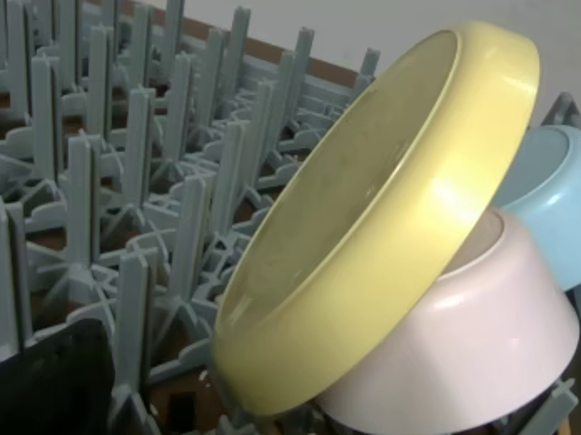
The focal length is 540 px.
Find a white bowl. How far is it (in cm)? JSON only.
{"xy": [476, 352], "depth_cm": 18.7}
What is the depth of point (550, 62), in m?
0.58
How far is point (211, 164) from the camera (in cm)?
37.5
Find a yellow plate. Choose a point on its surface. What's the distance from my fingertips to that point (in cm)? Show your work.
Where the fingertips would meet: at (351, 351), depth ≈ 9.5 cm
Yellow plate: at (383, 200), depth ≈ 14.8 cm
Ahead = object depth - fingertip depth = 14.8 - 9.5 = 5.3 cm
Right of the fingertips ≈ 0.8 cm
Down from the fingertips ≈ -2.2 cm
Total distance = √(ahead² + right² + down²) = √(5.3² + 0.8² + (-2.2)²) = 5.8 cm
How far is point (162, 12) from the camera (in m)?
0.60
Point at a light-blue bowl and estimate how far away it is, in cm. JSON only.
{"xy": [576, 200], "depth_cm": 26.9}
